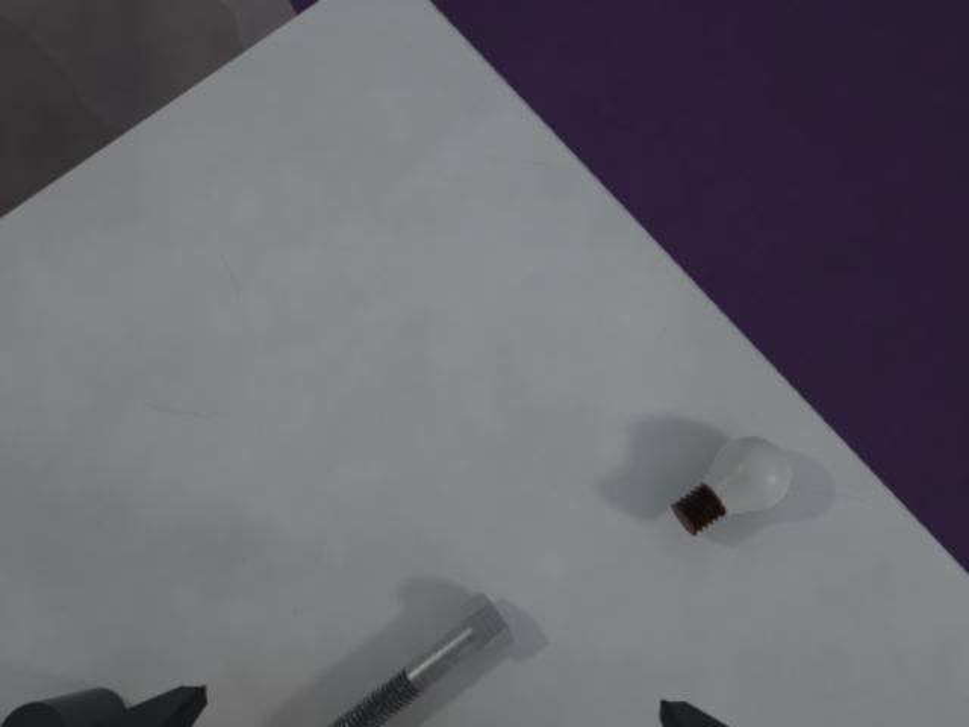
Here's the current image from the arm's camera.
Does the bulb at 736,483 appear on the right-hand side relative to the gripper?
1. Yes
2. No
1. Yes

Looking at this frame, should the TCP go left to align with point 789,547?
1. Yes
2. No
2. No

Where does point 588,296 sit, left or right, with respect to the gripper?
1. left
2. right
2. right

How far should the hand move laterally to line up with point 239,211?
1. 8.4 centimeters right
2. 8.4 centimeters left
2. 8.4 centimeters left

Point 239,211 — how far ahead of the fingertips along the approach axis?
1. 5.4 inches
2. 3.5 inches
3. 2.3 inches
1. 5.4 inches

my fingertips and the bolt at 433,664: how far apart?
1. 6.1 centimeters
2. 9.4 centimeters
1. 6.1 centimeters

